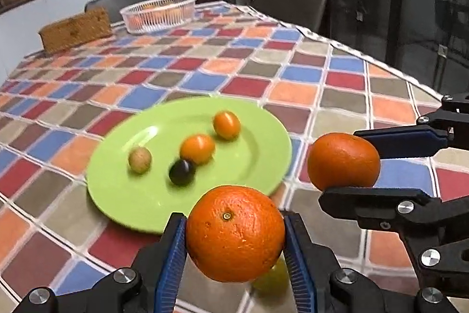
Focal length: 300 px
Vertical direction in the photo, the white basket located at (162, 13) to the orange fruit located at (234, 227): down.
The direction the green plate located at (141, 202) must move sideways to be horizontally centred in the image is right.
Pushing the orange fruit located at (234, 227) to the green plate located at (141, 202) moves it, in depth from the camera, farther
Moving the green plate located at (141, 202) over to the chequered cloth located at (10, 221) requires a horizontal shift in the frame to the left.
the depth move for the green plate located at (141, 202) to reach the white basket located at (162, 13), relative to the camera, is farther
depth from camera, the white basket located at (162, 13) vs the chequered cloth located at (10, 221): farther
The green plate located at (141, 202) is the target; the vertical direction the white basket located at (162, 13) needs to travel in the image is down.
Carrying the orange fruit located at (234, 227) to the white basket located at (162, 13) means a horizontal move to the left in the frame.
